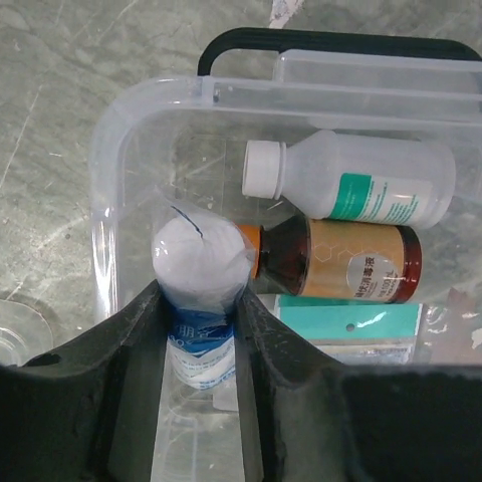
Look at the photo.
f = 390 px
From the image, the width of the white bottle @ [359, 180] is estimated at 1.6 in.
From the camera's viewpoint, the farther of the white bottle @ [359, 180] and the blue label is the white bottle.
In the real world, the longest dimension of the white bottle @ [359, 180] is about 4.0 in.
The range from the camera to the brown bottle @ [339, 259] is 7.8 in.
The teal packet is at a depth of 8.3 in.
